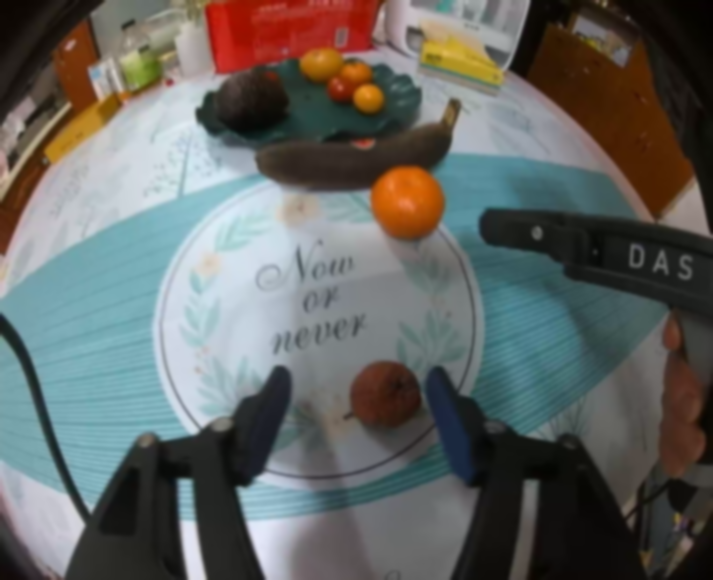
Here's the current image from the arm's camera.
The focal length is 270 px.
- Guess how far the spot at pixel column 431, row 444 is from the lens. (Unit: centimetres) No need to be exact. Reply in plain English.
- In camera coordinates, the spot at pixel column 431, row 444 has a depth of 12 centimetres.
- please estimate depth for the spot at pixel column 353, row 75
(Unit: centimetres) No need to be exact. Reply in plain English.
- The spot at pixel column 353, row 75 appears at a camera distance of 23 centimetres.
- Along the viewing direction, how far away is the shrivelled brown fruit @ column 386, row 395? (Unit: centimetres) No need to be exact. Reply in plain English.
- The shrivelled brown fruit @ column 386, row 395 appears at a camera distance of 11 centimetres.
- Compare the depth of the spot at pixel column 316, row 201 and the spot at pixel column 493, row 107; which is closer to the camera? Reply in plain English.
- Out of the spot at pixel column 316, row 201 and the spot at pixel column 493, row 107, closest to the camera is the spot at pixel column 316, row 201.
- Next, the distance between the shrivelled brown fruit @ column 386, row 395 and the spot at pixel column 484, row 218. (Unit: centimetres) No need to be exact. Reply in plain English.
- distance from the shrivelled brown fruit @ column 386, row 395 to the spot at pixel column 484, row 218 is roughly 9 centimetres
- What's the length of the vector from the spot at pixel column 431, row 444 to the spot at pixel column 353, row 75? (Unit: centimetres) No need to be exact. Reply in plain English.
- The spot at pixel column 431, row 444 and the spot at pixel column 353, row 75 are 35 centimetres apart.
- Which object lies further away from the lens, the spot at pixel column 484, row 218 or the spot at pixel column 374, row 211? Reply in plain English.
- Of the spot at pixel column 484, row 218 and the spot at pixel column 374, row 211, the camera is farther from the spot at pixel column 374, row 211.
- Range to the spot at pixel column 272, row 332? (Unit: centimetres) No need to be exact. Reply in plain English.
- The depth at the spot at pixel column 272, row 332 is 14 centimetres.
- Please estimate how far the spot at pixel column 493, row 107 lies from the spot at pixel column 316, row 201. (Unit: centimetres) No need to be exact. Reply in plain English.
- Straight-line distance, the spot at pixel column 493, row 107 to the spot at pixel column 316, row 201: 32 centimetres.
